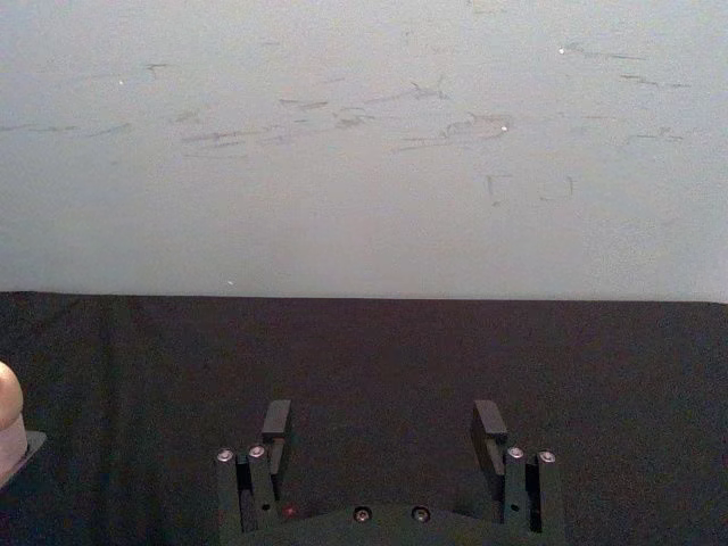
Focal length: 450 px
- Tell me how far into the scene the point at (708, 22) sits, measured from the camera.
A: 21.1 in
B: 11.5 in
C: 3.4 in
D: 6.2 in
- B
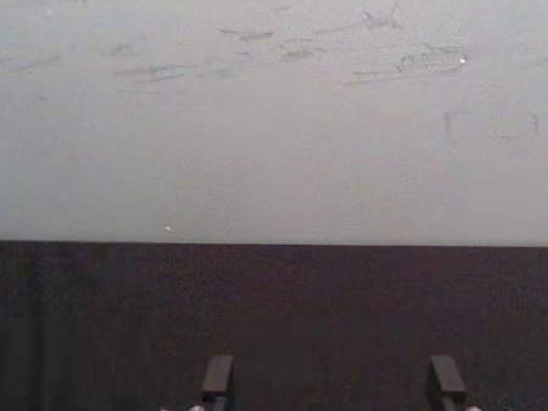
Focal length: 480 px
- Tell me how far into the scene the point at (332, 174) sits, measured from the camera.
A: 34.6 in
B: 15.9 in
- B
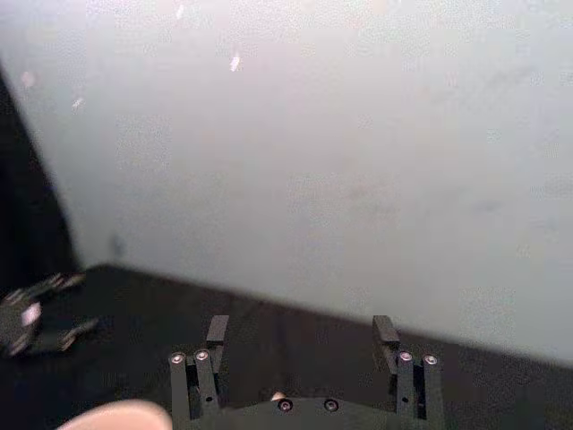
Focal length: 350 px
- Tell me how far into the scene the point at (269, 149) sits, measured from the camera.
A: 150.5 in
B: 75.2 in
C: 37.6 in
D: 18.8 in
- D
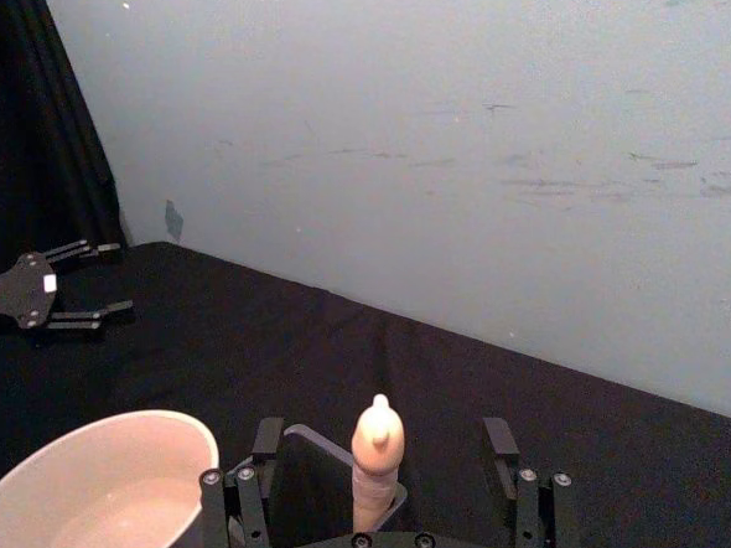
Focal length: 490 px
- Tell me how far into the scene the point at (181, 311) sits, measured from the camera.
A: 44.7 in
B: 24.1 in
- B
